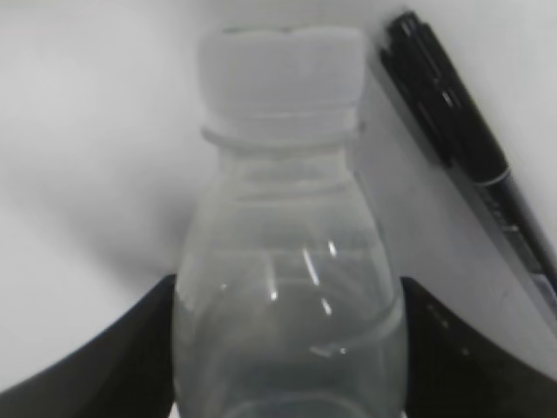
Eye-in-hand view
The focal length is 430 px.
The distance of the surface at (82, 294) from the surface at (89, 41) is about 8.0 cm.
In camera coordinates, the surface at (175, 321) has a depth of 10.5 cm.
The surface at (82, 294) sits 14.0 cm from the camera.
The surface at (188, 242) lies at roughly 13.2 cm from the camera.
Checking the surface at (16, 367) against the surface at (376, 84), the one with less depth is the surface at (376, 84).
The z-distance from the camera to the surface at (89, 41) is 11.0 cm.
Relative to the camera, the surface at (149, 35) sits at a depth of 10.9 cm.
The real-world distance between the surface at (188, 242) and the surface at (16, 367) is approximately 8.2 cm.
